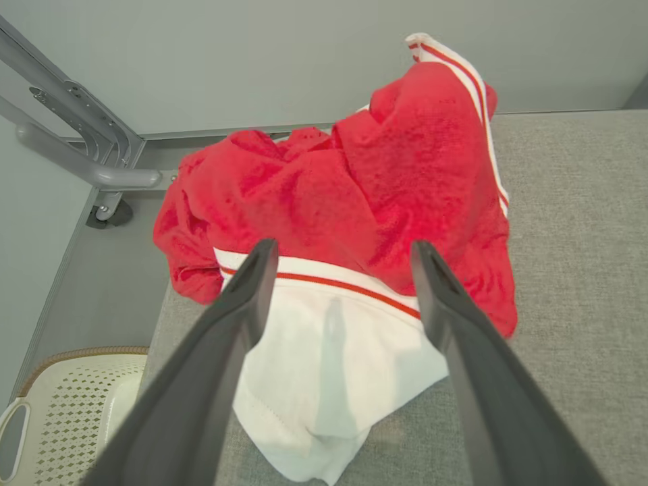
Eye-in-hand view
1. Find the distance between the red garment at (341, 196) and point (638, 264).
15.8 centimeters.
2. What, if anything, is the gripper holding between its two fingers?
Nothing; its fingers are open.
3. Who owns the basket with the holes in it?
The photo can't tell us who owns the basket.
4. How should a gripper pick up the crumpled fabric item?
Pinch a raised fold of the fabric and lift slowly so that it doesn't slip or snag.
